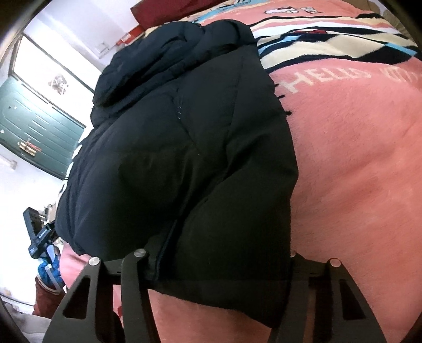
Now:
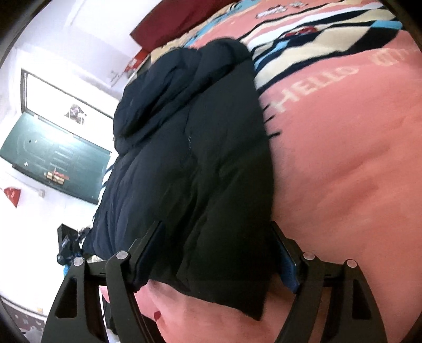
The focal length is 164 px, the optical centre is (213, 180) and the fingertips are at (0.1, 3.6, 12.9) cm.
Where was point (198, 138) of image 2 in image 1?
[191, 109]
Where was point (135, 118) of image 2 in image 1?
[120, 85]
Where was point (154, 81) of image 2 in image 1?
[149, 48]
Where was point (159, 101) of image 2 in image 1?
[149, 69]
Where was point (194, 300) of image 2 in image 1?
[170, 300]
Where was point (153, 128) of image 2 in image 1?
[136, 97]
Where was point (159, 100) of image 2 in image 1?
[150, 68]
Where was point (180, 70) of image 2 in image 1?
[179, 42]
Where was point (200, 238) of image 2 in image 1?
[201, 229]
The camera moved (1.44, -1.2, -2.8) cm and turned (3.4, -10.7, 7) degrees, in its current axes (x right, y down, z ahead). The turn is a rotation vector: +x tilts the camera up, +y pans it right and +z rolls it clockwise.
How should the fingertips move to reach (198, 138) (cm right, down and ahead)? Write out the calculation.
Same point in image 1: (191, 109)
Lens distortion: too large to triangulate
Depth ≈ 17.6 cm
Right of the camera = (x − centre x) × depth / focal length = (198 − 213) × 17.6 / 164 = -1.6 cm
Down from the camera = (y − centre y) × depth / focal length = (138 − 180) × 17.6 / 164 = -4.5 cm
From the fingertips = (right, down, depth) − fingertips = (-1.6, -4.5, 17.6) − (0.1, 3.6, 12.9) = (-1.7, -8.1, 4.7) cm
Is that point where the fingertips would close? no
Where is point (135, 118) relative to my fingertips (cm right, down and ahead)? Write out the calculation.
Same point in image 1: (120, 85)
Lens distortion: too large to triangulate
Depth ≈ 26.6 cm
Right of the camera ≈ -14.6 cm
Down from the camera ≈ -11.5 cm
From the fingertips = (right, down, depth) − fingertips = (-14.6, -11.5, 26.6) − (0.1, 3.6, 12.9) = (-14.7, -15.1, 13.7) cm
Is that point where the fingertips would close? no
